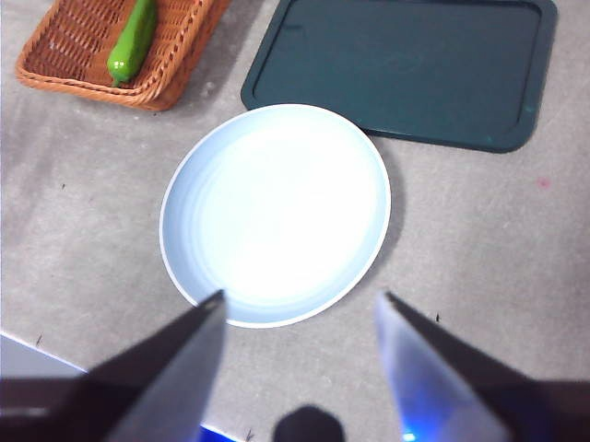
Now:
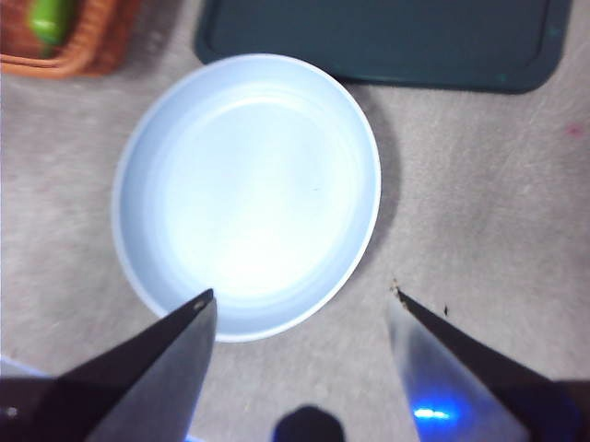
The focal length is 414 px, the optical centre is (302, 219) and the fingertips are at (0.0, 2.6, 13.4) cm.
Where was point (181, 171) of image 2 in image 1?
[219, 191]
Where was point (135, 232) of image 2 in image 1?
[174, 236]
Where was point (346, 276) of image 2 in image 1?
[353, 283]
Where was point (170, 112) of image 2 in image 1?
[215, 143]
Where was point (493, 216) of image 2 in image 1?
[479, 244]
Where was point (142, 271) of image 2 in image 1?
[178, 269]
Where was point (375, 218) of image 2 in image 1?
[382, 238]
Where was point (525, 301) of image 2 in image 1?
[502, 313]
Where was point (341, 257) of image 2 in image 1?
[352, 268]
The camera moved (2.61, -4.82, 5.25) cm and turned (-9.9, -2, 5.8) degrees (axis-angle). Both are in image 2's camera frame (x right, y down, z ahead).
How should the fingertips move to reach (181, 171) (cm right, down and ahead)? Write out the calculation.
Match in image 1: (219, 191)
Lens distortion: small
Corrected for the turn = (219, 191) rotated by (9.9, 2, -5.8) degrees = (226, 126)
Shift in x = 226 - 181 = 45 px
Pixels from centre = 226 - 302 = -76 px
Depth = (focal length · move right - pixels from centre · move ahead) / shift = (414 · 2.61 - (-76) · 5.25) / 45 = (1080.54 - (-399)) / 45 = 1479.54 / 45 = 32.9 cm
Right of the camera = (x - centre x) · depth / focal length = (181 - 302) · 32.9 / 414 = -9.6 cm
Down from the camera = (y - centre y) · depth / focal length = (171 - 219) · 32.9 / 414 = -3.8 cm
From the fingertips = (right, down, depth) - fingertips = (-9.6, -3.8, 32.9) - (0.0, 2.6, 13.4) = (-9.6, -6.4, 19.5) cm
Between the fingers? no
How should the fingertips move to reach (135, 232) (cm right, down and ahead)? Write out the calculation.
Match in image 1: (174, 236)
Lens distortion: small
Corrected for the turn = (174, 236) rotated by (9.9, 2, -5.8) degrees = (188, 177)
Shift in y = 177 - 232 = -55 px
Pixels from centre = 177 - 219 = -42 px
Depth = (focal length · move down - pixels from centre · move ahead) / shift = (414 · (-4.82) - (-42) · 5.25) / (-55) = (-1995.48 - (-220.5)) / (-55) = -1774.98 / (-55) = 32.3 cm
Right of the camera = (x - centre x) · depth / focal length = (135 - 302) · 32.3 / 414 = -13.0 cm
Down from the camera = (y - centre y) · depth / focal length = (232 - 219) · 32.3 / 414 = 1.0 cm
From the fingertips = (right, down, depth) - fingertips = (-13.0, 1.0, 32.3) - (0.0, 2.6, 13.4) = (-13.0, -1.6, 18.9) cm
Between the fingers? no
